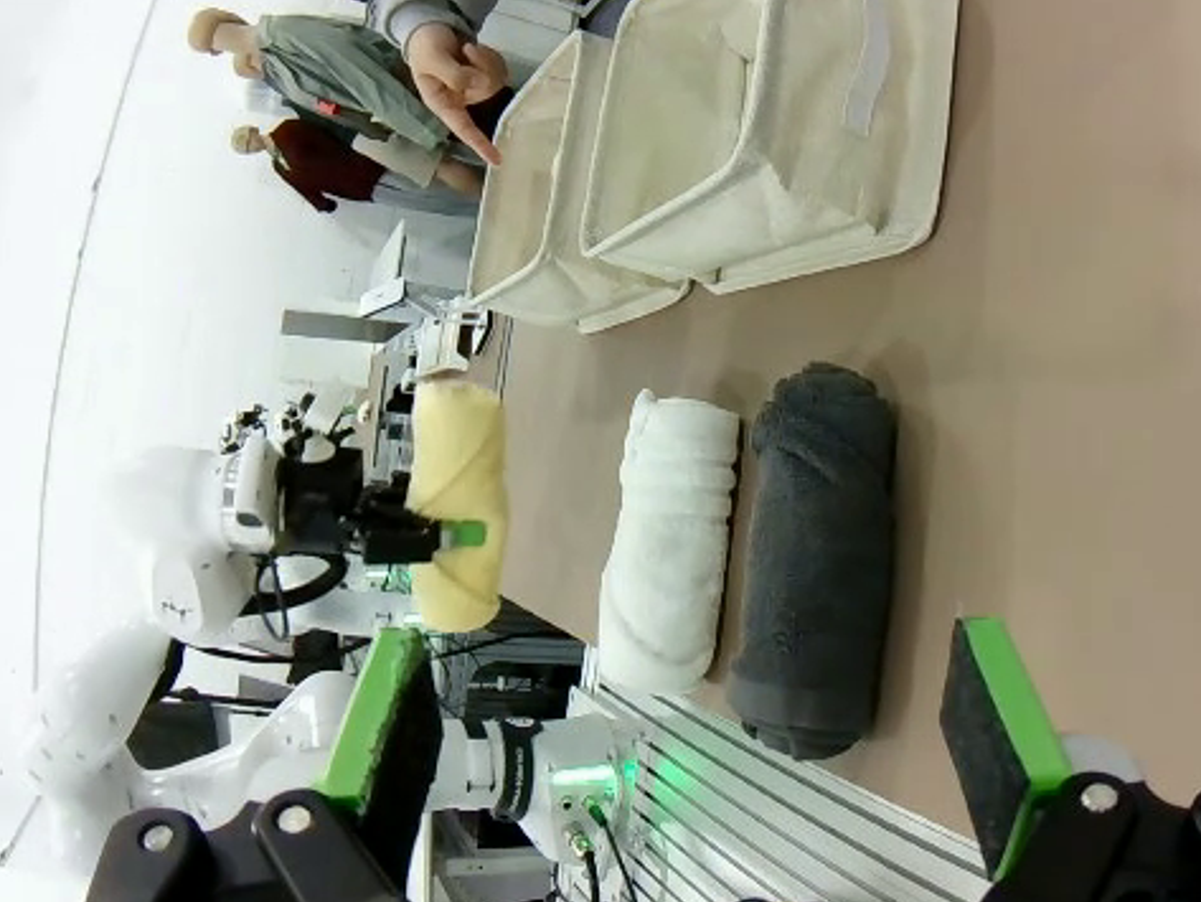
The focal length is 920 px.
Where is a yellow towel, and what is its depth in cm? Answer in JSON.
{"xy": [455, 484], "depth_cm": 72.7}
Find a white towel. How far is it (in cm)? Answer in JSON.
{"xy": [669, 555], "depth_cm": 62.4}
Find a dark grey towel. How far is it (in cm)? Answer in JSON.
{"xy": [803, 679], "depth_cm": 46.1}
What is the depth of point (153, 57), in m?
4.479
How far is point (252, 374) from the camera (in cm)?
469.8
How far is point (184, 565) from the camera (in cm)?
67.8
